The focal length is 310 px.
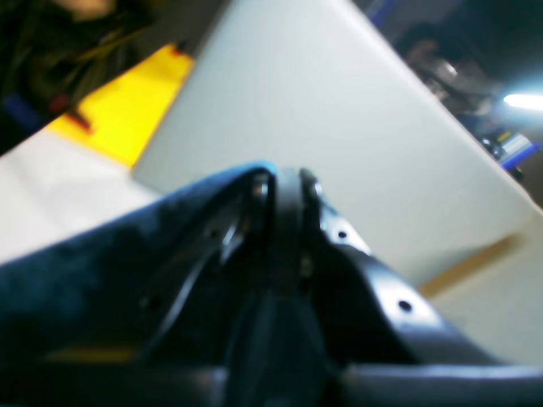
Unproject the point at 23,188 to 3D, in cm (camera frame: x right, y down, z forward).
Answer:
(-38.0, -2.3, 47.5)

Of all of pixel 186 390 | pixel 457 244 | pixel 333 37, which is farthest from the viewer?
pixel 457 244

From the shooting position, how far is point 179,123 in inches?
21.30

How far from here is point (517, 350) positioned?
0.666 m

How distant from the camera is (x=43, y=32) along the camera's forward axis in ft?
1.958

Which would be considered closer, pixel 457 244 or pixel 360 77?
pixel 360 77

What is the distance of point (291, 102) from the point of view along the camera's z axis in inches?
19.89

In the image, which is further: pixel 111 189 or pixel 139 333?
pixel 111 189

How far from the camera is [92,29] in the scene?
657 mm

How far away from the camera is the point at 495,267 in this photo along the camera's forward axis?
0.779 m

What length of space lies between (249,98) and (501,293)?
0.761 metres

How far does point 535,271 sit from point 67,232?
96.4cm

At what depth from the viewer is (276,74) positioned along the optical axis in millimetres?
476

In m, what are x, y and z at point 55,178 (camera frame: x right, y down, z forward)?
(-0.362, -0.041, 0.522)

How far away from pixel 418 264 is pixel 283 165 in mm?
443

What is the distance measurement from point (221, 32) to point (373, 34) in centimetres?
22.0

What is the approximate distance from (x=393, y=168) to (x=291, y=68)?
0.883 ft

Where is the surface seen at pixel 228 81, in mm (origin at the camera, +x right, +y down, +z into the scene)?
(-68, -193, 487)

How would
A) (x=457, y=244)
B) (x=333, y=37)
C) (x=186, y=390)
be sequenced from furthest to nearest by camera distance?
(x=457, y=244) → (x=333, y=37) → (x=186, y=390)

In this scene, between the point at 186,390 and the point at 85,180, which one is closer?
the point at 186,390

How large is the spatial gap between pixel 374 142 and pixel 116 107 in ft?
1.977

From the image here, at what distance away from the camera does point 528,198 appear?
629 millimetres

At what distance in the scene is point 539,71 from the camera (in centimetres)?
311.8
